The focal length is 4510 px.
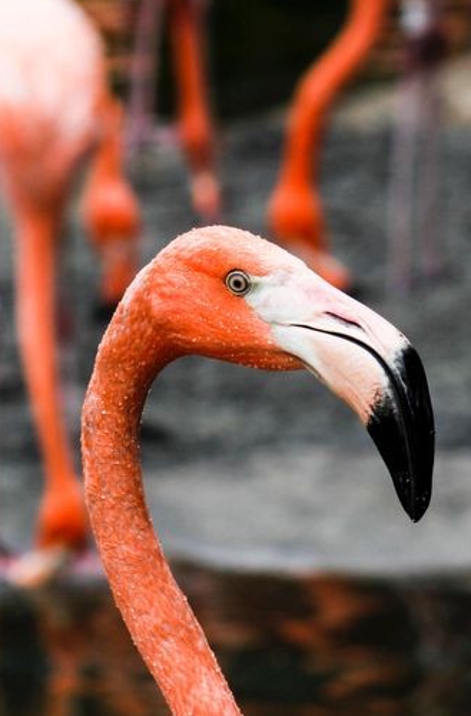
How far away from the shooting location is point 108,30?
16.1m

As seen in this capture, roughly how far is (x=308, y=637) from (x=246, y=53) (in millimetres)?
8165

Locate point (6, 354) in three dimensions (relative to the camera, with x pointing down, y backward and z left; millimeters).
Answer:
(-9, -10833, 551)

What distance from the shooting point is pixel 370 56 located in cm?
1571

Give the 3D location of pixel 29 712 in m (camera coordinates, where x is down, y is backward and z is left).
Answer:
(0.59, -7.55, 0.35)

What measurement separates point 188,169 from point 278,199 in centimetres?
218

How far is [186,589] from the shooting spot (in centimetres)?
850

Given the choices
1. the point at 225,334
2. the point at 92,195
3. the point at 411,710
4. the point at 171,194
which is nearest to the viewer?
the point at 225,334

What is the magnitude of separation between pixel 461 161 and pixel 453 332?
9.26ft

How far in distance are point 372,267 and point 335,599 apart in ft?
11.0

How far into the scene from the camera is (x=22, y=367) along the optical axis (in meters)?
10.7

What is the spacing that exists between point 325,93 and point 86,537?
2890mm

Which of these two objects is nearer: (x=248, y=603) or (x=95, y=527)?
(x=95, y=527)

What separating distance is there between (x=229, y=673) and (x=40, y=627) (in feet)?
1.82

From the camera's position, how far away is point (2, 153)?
8.73m

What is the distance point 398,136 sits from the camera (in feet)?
43.9

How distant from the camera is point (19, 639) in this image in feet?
26.6

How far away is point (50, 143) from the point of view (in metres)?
8.70

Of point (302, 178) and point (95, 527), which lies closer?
point (95, 527)

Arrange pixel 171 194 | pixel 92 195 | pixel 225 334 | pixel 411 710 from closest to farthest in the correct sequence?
pixel 225 334 < pixel 411 710 < pixel 92 195 < pixel 171 194

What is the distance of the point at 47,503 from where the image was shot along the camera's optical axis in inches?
326

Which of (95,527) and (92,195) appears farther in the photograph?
(92,195)

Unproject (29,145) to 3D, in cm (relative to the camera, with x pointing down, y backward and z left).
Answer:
(-41, -868, 40)
